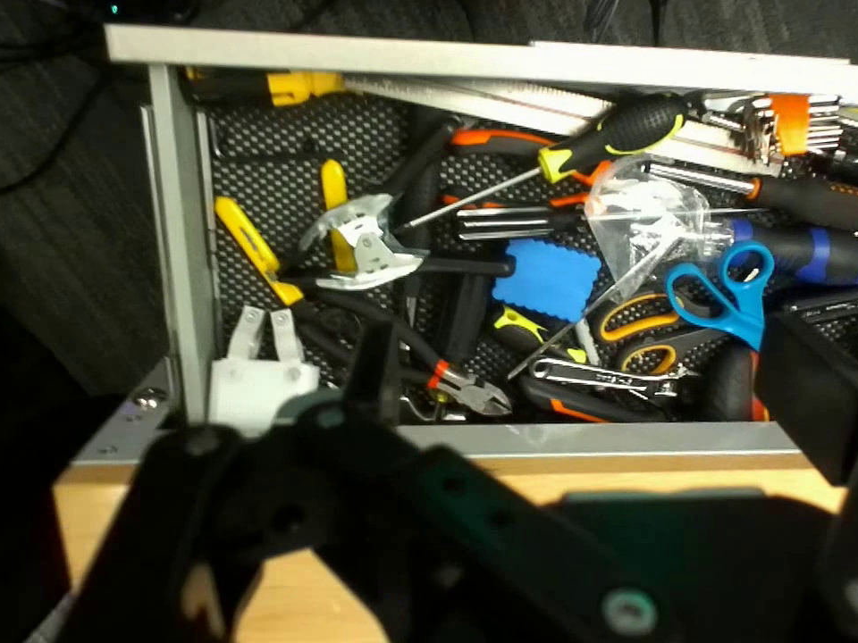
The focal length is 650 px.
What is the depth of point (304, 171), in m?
0.422
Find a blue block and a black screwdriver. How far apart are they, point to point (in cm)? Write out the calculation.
Blue block: pixel (549, 287), depth ≈ 43.5 cm
Black screwdriver: pixel (835, 304), depth ≈ 47.4 cm
Difference in the image plane ≈ 21.2 cm
Depth difference = 47.4 - 43.5 = 3.9 cm
Total distance = √(difference in the image plane² + depth difference²) = √(21.2² + 3.9²) = 21.6 cm
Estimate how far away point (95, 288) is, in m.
1.203
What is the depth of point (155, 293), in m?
1.218
